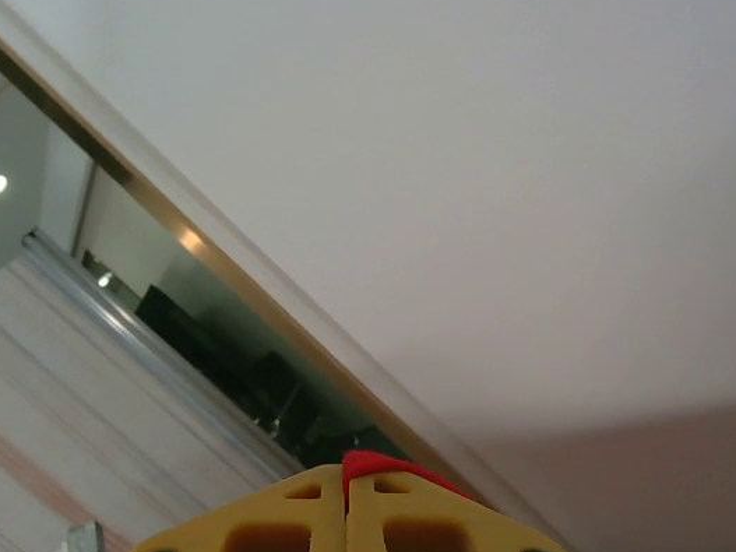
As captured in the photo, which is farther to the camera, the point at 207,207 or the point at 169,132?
the point at 207,207

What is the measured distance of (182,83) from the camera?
585 millimetres

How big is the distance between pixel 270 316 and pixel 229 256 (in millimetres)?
111

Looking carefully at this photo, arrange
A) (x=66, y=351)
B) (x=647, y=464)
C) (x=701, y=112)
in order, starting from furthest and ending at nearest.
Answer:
(x=66, y=351), (x=647, y=464), (x=701, y=112)

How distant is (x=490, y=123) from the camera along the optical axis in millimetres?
443

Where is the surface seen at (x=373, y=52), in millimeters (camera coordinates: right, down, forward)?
(4, -182, 452)

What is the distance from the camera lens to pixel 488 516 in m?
0.071

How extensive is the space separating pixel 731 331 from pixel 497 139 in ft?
0.812

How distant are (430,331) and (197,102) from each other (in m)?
0.366

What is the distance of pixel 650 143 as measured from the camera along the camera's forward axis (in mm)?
394

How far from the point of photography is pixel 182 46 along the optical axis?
1.806 ft

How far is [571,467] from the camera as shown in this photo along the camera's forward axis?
68.1cm

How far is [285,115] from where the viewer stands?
0.543m

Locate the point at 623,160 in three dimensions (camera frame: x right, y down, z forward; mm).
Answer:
(187, -85, 411)

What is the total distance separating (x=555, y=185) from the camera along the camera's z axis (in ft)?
1.478

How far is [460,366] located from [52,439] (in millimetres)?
591

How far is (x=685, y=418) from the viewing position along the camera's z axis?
539 millimetres

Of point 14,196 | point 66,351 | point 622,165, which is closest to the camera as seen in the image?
point 622,165

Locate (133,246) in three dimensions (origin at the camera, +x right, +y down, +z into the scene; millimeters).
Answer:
(-1591, -199, 3661)

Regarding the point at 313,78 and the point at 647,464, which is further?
the point at 647,464

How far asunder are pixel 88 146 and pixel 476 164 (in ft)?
1.732

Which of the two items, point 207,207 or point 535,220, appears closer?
point 535,220

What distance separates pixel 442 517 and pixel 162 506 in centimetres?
87.4
